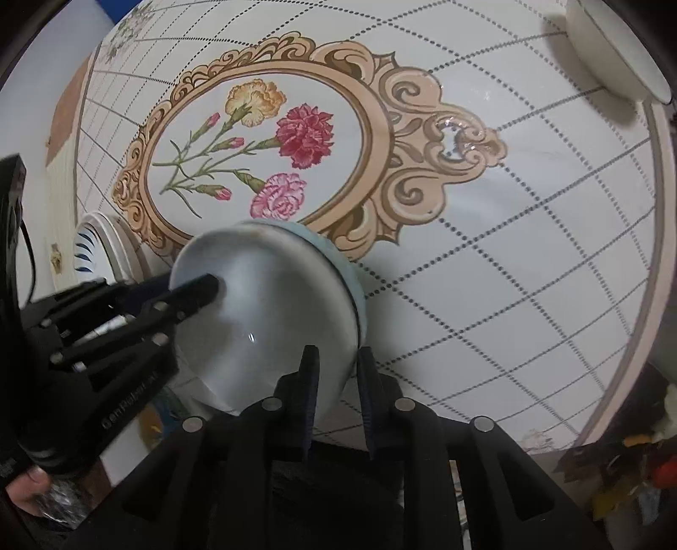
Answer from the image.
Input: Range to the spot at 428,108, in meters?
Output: 0.130m
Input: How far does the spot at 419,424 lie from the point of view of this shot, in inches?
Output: 2.6in
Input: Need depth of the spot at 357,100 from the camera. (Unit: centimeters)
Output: 13.8cm
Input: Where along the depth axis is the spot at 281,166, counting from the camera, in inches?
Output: 6.6in
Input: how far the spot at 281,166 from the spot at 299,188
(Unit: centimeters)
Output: 2.2cm
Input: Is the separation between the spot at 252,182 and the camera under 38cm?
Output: yes
